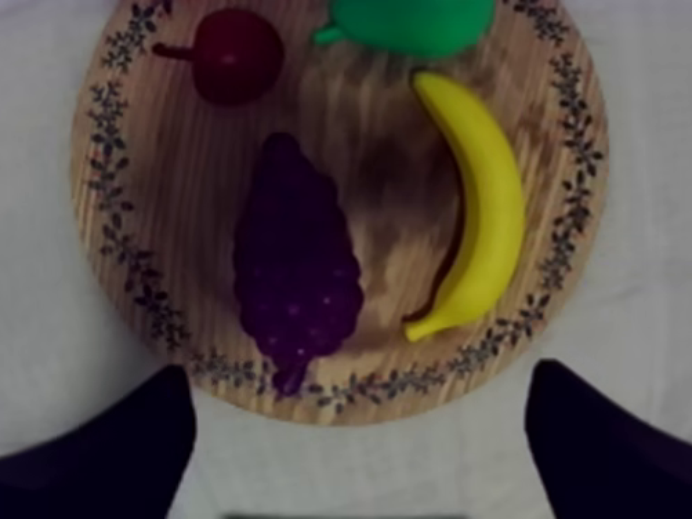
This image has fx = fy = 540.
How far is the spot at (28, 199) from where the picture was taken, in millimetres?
Its depth is about 258 millimetres.
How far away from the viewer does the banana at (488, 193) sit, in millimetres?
It's about 257 millimetres away.
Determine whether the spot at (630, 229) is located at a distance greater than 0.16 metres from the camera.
yes
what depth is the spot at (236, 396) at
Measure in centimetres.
That's 29.1 centimetres.
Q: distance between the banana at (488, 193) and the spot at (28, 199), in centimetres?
Estimated: 24.5 centimetres.
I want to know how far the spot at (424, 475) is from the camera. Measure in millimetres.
The spot at (424, 475) sits about 333 millimetres away.
